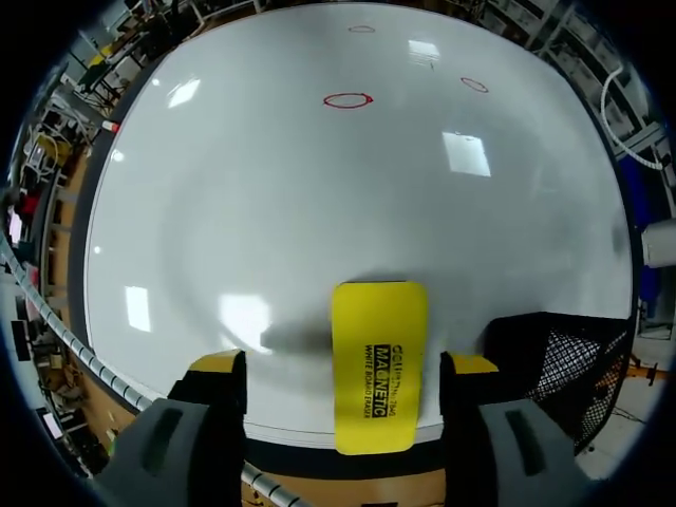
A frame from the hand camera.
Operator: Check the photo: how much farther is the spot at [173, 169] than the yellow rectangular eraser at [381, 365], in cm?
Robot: around 4.4 centimeters
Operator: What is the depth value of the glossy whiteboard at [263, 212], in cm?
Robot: around 14.1 centimeters
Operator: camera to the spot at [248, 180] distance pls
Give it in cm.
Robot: around 14.4 centimeters
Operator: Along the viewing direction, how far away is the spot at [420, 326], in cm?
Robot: around 10.7 centimeters
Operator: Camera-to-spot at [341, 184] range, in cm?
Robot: around 14.1 centimeters
